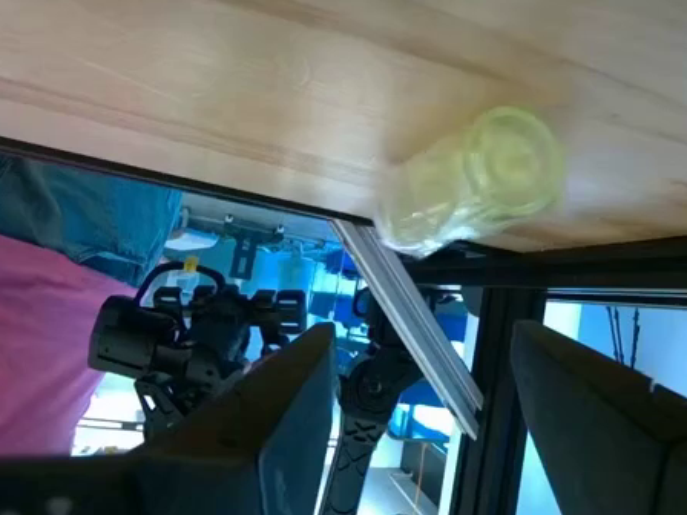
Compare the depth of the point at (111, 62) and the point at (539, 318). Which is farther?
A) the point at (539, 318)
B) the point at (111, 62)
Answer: A
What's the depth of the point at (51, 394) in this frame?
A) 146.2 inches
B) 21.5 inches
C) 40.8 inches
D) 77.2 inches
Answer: B
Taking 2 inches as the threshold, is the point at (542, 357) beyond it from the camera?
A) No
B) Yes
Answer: B
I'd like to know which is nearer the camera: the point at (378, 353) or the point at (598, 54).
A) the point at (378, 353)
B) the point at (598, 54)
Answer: B
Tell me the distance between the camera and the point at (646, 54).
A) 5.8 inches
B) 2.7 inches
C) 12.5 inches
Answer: B
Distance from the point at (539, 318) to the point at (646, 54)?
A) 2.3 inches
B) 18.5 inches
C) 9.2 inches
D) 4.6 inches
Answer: C
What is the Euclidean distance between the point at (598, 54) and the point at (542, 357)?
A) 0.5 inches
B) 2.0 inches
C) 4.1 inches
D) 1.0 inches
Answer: B
